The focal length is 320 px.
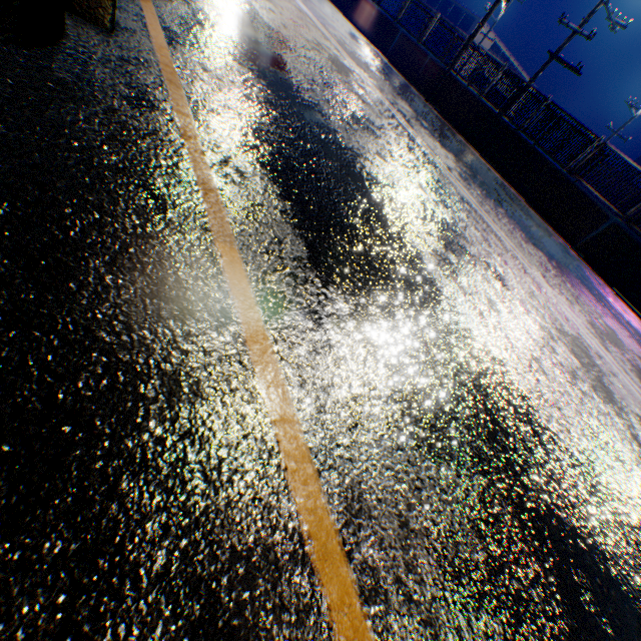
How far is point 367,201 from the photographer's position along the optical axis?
3.43m

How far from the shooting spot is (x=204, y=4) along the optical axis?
462 centimetres

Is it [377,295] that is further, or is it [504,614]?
[377,295]

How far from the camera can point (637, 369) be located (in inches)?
219

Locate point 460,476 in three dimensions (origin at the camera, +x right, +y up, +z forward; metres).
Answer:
(0.76, -0.85, 1.75)

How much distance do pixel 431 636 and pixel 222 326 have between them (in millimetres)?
1471

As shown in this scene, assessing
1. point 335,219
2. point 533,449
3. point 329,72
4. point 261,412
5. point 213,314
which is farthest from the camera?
point 329,72

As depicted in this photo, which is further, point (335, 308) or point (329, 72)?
point (329, 72)

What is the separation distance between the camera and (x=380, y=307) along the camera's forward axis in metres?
2.33

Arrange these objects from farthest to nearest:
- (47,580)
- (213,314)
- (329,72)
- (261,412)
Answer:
(329,72) > (213,314) > (261,412) > (47,580)

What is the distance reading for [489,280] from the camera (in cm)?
406

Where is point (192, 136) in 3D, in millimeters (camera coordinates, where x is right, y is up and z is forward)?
(-935, 1346, 2348)

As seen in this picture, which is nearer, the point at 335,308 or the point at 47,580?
the point at 47,580

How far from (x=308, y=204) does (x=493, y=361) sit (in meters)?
2.08

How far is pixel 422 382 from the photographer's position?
2070mm

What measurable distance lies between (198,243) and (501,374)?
2.56 meters

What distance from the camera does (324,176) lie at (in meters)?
3.21

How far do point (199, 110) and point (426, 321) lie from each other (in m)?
2.53

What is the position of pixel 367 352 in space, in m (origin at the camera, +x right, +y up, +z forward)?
(0.28, -0.19, 1.96)

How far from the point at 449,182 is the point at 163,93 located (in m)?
5.57

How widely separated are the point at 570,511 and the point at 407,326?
1588 millimetres

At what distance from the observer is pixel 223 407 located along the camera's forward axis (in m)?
1.28

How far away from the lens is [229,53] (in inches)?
154
